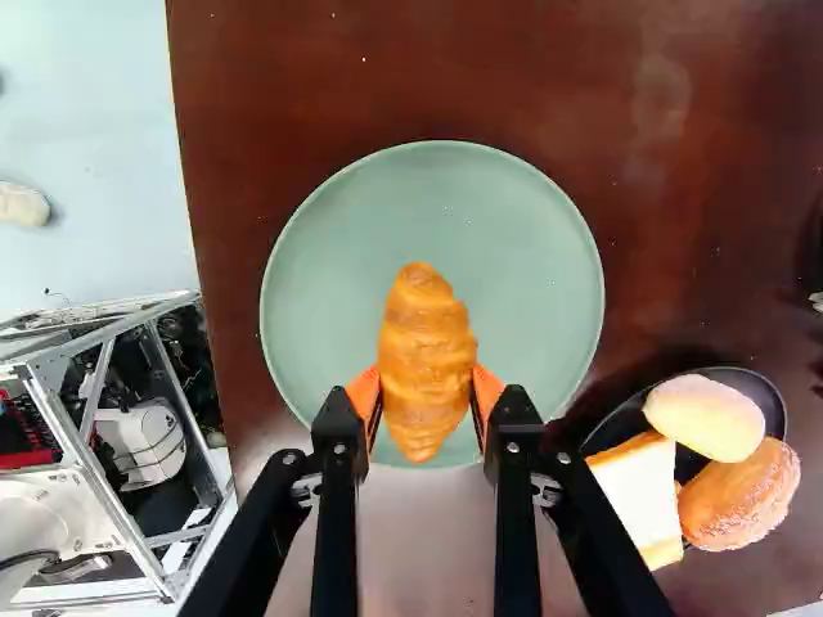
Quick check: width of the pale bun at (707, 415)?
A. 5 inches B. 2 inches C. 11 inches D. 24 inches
B. 2 inches
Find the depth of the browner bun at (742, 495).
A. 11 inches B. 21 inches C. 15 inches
A. 11 inches
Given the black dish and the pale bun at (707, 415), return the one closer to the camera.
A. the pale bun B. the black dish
A. the pale bun
